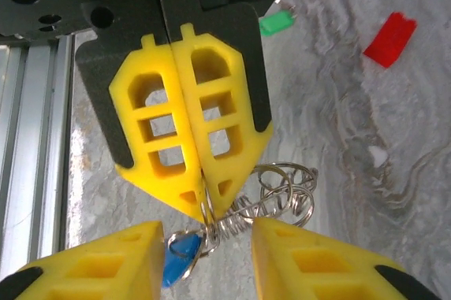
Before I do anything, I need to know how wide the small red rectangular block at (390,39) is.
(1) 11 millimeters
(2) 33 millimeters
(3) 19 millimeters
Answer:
2
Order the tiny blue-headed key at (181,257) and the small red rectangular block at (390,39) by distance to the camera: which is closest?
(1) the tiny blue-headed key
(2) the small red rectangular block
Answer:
1
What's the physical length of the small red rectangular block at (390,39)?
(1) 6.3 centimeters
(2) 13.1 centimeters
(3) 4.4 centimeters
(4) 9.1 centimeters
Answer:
1
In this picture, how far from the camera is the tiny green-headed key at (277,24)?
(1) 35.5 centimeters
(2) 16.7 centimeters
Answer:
1
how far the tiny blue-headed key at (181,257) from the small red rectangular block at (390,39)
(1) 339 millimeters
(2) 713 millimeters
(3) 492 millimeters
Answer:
1
